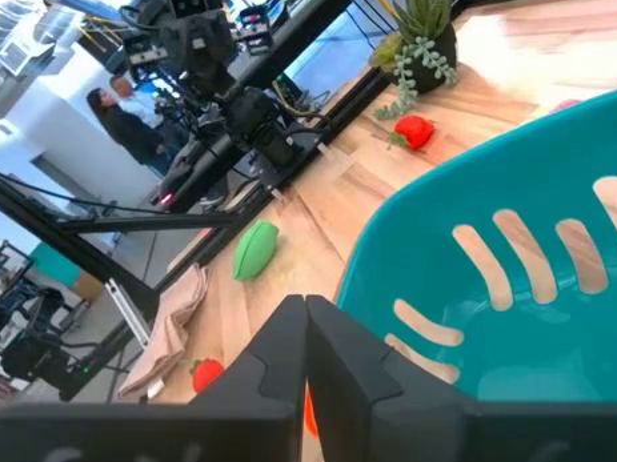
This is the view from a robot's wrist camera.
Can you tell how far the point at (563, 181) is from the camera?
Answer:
0.217 meters
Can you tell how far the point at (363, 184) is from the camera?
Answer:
0.553 meters
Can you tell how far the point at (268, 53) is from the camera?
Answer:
0.980 meters
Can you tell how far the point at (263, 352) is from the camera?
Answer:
0.072 meters
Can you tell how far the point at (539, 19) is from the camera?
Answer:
0.517 meters
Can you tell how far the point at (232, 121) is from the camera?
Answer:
0.682 meters
